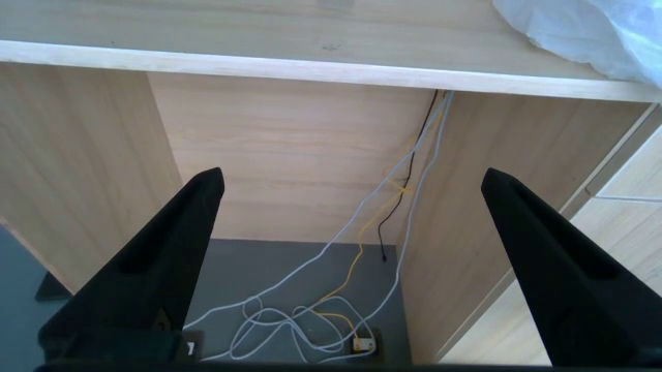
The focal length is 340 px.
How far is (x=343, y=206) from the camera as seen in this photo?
1192 mm

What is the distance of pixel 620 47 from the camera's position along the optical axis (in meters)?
0.30

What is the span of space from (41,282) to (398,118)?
1.22 m

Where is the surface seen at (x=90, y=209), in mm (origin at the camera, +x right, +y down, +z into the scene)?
(-479, 31, 680)

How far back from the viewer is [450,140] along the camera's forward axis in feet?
2.88

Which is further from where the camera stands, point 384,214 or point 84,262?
point 384,214

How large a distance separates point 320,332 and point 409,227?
45.2 cm

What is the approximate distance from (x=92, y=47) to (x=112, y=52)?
0.053 ft

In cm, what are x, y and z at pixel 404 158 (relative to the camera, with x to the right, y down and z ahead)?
(21.9, -10.3, 102.5)

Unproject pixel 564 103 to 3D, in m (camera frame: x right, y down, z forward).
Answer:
(0.344, -0.133, 0.507)

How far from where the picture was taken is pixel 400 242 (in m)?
1.28

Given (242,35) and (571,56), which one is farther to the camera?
(571,56)

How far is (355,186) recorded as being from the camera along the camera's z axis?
112.4cm

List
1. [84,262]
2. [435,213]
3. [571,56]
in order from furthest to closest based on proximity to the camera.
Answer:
1. [435,213]
2. [84,262]
3. [571,56]

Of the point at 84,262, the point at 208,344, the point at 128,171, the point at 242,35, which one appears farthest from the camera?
the point at 208,344

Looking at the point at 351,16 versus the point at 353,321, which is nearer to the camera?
the point at 351,16

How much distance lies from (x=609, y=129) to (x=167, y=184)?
100.4 cm

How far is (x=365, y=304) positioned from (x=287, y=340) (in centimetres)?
28.7

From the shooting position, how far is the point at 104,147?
0.71m

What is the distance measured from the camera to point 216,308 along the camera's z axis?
3.793ft

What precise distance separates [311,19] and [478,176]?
0.55 metres

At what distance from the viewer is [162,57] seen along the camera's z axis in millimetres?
277

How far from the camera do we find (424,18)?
0.35 m
